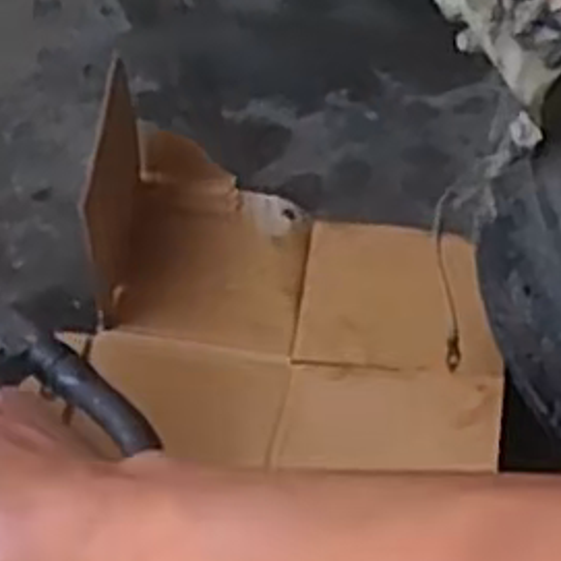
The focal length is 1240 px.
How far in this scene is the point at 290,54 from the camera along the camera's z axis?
119.9cm

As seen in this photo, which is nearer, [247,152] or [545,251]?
[545,251]

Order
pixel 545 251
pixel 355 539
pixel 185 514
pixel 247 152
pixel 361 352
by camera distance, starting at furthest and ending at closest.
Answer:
pixel 247 152, pixel 361 352, pixel 545 251, pixel 185 514, pixel 355 539

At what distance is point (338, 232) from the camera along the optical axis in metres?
1.057

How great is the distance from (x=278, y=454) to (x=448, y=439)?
0.409 feet

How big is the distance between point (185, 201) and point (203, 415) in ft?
0.640

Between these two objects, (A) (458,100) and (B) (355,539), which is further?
(A) (458,100)

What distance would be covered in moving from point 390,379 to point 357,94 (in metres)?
0.336

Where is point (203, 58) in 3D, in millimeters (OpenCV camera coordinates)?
(-74, -211, 1193)

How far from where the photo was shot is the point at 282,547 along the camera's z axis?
36.7 centimetres

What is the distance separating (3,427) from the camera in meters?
0.454

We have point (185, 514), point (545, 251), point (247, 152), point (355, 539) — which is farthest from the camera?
point (247, 152)

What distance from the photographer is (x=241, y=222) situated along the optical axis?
3.394ft

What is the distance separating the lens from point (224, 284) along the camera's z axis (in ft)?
3.308

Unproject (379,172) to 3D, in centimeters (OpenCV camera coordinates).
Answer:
(8.7, -9.5, 111.1)

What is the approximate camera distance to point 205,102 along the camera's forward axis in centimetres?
115.1

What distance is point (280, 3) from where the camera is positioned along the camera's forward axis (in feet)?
4.088

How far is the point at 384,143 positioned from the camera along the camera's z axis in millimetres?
1129

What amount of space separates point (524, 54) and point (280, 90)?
13.79 inches

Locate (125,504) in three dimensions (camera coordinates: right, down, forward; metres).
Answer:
(-0.051, 0.073, 0.402)

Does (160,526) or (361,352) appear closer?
(160,526)

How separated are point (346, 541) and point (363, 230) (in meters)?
0.711

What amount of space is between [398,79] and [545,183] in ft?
0.996
